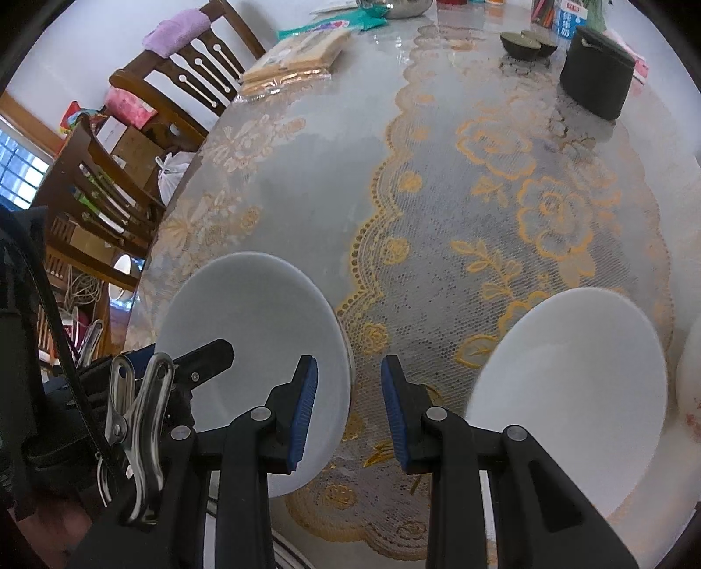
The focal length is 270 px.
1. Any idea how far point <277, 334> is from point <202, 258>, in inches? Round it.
5 in
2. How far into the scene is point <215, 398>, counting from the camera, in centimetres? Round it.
16 cm
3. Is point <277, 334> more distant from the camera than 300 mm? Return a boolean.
false
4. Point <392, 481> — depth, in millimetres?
136 mm
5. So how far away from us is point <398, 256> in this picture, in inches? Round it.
7 in
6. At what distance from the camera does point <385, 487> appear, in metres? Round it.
0.14 m
